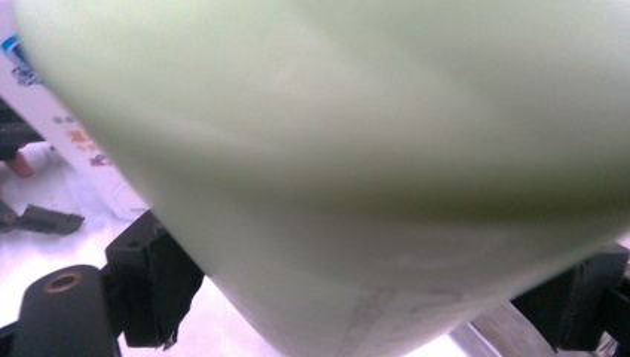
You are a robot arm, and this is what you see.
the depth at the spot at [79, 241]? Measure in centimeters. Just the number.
28.0
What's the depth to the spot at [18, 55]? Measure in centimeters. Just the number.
15.8
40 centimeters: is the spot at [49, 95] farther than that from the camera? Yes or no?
no
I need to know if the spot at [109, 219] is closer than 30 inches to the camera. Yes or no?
yes
